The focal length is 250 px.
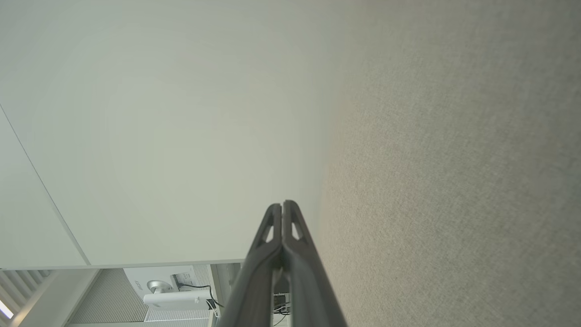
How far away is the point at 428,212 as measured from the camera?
0.18 meters

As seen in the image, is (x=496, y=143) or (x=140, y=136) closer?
(x=496, y=143)

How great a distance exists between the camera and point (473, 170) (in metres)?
0.14

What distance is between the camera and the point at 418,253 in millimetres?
190

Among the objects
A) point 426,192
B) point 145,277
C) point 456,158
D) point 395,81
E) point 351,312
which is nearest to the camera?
point 456,158

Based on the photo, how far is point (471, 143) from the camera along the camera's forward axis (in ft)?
0.48

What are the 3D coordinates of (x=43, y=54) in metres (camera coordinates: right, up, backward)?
(-0.527, 0.234, -0.501)

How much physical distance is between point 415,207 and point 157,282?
1.42 m

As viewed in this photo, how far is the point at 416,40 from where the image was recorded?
0.648ft

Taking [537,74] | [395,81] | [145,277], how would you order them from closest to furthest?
[537,74]
[395,81]
[145,277]

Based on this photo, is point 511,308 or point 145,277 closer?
point 511,308

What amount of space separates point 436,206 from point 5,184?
993 mm

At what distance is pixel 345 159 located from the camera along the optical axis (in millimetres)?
358

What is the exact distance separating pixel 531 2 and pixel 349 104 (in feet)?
0.77

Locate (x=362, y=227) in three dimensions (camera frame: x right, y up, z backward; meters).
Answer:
(0.086, -0.077, -0.291)

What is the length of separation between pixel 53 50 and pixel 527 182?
0.77 meters

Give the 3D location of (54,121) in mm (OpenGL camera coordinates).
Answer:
(-565, 102, -559)

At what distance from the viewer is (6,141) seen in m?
0.56

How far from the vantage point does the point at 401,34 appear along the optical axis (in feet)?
0.72

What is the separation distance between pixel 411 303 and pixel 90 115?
0.72 metres

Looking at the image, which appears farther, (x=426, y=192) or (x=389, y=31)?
(x=389, y=31)

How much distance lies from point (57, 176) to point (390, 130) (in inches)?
32.29

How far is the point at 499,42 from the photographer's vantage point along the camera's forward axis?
5.16 inches
